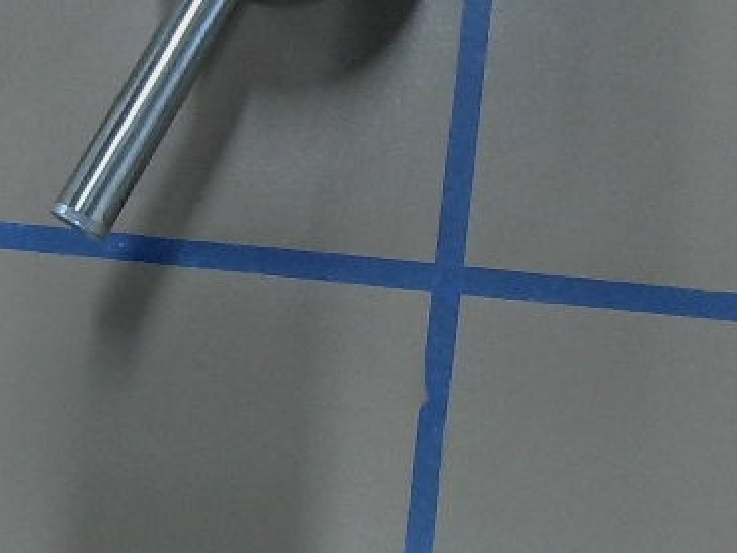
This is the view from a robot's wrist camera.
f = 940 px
Depth to the spot at pixel <665, 112>, please. (in cm) Number only.
33.8

Depth to the spot at pixel <69, 543>, please. (in cm) Number only.
33.0

Depth to the spot at pixel <391, 37>, please. (in cm) Number only.
34.2

Depth to the spot at pixel <448, 118>, please. (in cm) Number only.
33.9

Depth to the spot at pixel <347, 128>, please. (in cm) Number only.
34.0

